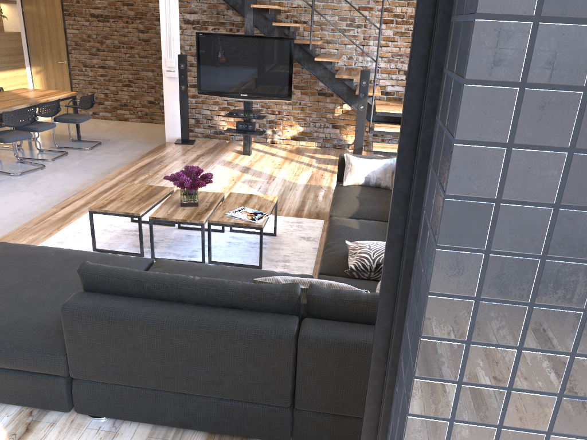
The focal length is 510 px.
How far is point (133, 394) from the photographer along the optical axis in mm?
2161

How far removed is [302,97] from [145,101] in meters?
3.60

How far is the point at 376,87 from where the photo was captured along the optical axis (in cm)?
681

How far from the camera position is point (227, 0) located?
21.1 ft

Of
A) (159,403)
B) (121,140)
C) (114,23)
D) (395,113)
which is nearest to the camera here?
(159,403)

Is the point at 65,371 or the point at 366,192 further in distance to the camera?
the point at 366,192

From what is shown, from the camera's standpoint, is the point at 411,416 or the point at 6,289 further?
the point at 6,289

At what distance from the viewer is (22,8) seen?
29.6ft

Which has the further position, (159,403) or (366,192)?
(366,192)

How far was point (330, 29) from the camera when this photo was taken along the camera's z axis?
5925mm

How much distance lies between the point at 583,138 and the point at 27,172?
6.87 meters

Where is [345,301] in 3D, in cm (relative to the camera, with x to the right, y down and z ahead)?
(21, 29, 202)

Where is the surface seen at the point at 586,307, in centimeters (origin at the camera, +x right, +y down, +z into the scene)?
(28, 8, 48)

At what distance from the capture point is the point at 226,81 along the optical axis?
633 centimetres

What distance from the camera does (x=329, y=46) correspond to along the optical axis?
6.90m

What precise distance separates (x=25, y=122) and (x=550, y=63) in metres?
6.80

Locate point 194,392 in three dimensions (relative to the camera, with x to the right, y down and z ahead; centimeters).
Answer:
(-41, 69, 212)

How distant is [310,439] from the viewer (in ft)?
6.95

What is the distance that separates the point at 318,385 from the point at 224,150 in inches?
210

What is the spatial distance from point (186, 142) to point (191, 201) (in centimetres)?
362

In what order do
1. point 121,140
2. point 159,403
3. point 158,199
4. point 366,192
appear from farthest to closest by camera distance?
point 121,140 → point 366,192 → point 158,199 → point 159,403

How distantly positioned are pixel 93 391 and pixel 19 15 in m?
9.06

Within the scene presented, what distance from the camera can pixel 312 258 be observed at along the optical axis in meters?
3.91
